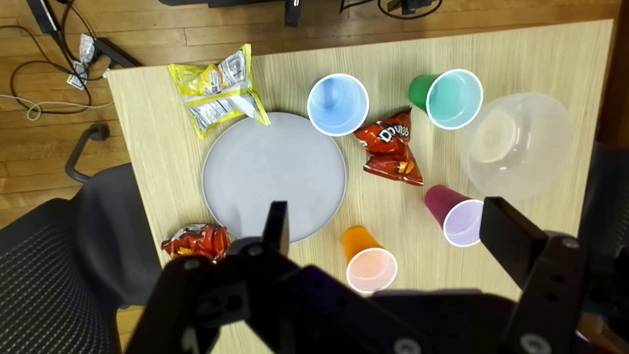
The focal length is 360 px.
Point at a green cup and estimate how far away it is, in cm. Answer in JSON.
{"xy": [452, 99], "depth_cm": 61.2}
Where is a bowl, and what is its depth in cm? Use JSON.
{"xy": [540, 137], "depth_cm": 72.1}
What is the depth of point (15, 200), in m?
1.388
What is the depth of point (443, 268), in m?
0.805
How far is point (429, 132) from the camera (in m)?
0.688
